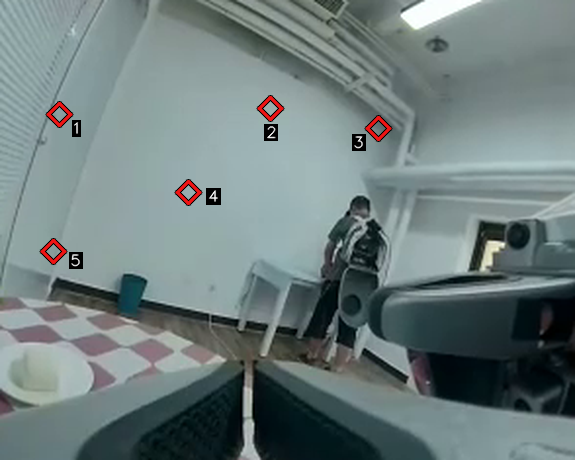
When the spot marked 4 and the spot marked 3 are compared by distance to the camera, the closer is the spot marked 4.
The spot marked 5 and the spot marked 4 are 1.20 m apart.
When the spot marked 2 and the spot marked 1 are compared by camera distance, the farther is the spot marked 2.
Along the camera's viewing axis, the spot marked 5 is 1.69 m out.
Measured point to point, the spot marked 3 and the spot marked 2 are 1.48 m apart.
